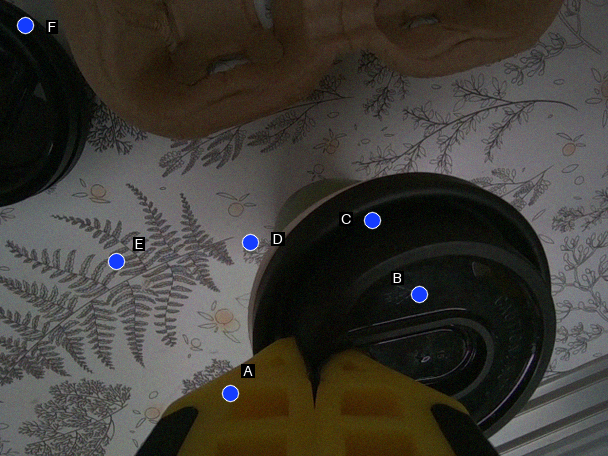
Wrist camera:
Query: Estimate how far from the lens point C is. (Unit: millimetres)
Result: Roughly 90 mm.
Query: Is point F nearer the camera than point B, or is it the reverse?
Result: Point B.
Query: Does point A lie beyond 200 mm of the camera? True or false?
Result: false
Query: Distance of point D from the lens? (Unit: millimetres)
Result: Somewhere near 216 mm.
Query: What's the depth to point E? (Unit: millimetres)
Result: The depth is 208 mm.
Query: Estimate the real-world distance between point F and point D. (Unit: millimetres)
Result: My estimate is 137 mm.
